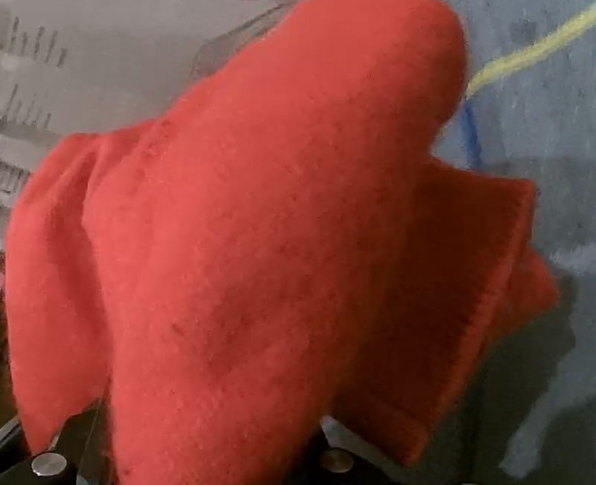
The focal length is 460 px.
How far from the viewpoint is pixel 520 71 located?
8.26 inches

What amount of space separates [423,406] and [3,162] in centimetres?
84.6

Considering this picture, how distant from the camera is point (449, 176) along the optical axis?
107mm

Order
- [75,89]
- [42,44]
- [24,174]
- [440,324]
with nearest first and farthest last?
1. [440,324]
2. [42,44]
3. [75,89]
4. [24,174]

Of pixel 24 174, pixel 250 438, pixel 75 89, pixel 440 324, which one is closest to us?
pixel 250 438

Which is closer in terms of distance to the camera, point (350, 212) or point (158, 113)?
point (350, 212)

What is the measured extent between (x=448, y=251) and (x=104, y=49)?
54.4 cm

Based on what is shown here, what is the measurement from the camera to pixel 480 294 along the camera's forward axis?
9.8 cm

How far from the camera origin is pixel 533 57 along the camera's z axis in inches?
8.01

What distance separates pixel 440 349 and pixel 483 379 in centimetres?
9.5

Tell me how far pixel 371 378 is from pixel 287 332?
0.118 feet

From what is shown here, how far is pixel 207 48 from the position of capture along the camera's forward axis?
0.53m

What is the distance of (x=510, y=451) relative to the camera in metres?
0.15

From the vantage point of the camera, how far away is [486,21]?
24.0cm

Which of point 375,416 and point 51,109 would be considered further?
point 51,109

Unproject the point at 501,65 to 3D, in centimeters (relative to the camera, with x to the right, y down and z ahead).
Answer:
(11.5, -9.3, 22.2)

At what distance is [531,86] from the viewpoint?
0.20 metres

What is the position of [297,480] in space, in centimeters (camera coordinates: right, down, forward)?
(0.2, 4.6, 8.2)

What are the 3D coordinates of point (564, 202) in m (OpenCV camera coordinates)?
(0.113, -0.017, 0.170)

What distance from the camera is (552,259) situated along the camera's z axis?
0.17 metres

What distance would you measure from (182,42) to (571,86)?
457 millimetres

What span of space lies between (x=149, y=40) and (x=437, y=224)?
0.51 m
